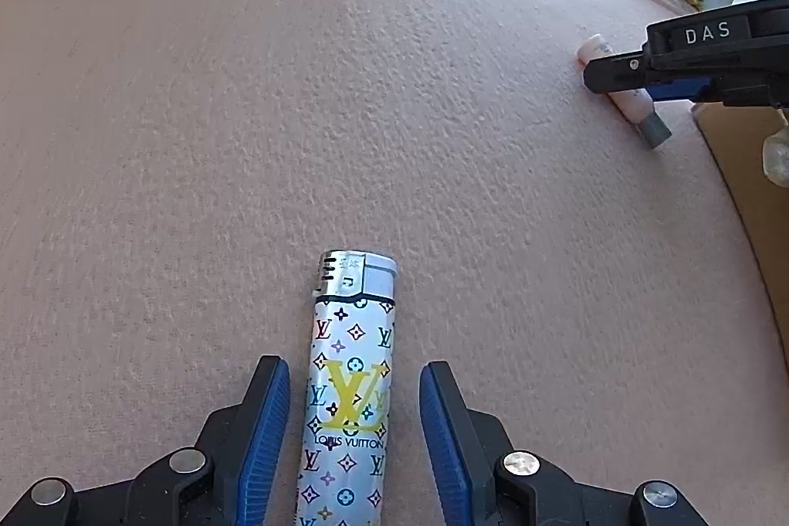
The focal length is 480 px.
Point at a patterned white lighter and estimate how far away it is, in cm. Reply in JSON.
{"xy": [353, 303], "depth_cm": 13.0}
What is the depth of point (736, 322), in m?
0.20
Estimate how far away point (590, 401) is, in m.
0.15
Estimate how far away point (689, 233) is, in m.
0.21
